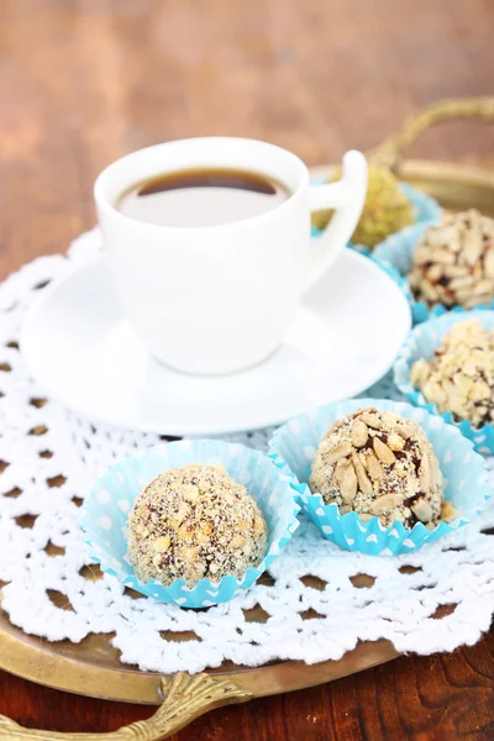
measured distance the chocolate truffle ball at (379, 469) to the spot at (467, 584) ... 0.040 meters
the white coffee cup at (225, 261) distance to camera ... 0.429 meters
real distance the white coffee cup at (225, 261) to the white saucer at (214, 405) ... 0.047 meters
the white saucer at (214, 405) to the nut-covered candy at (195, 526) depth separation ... 0.063 meters
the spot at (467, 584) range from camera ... 0.383 meters
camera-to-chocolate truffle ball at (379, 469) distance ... 0.397 meters
